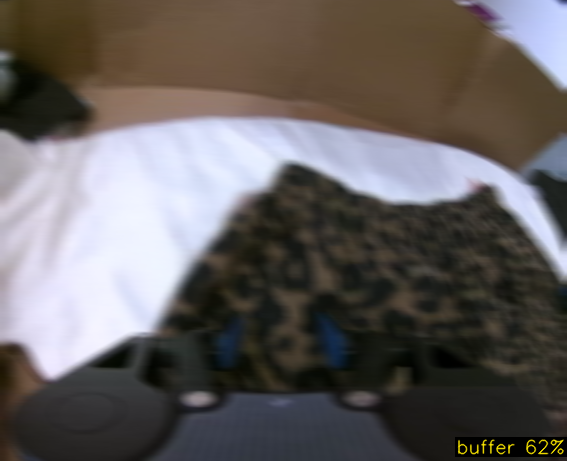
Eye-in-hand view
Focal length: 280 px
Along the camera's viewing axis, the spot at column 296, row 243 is 7.2 inches out.
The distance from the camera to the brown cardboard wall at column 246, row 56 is 12.6 inches.
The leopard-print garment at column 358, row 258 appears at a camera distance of 7.5 inches.
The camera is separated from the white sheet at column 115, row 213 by 6.8 inches.
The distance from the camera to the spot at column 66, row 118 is 8.7 inches.
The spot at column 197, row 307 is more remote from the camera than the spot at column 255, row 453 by 3.8 inches.
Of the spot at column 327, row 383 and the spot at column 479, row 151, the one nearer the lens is the spot at column 327, row 383.
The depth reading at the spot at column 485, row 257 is 8.5 inches.
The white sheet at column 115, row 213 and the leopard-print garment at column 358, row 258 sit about 6.9 inches from each other.
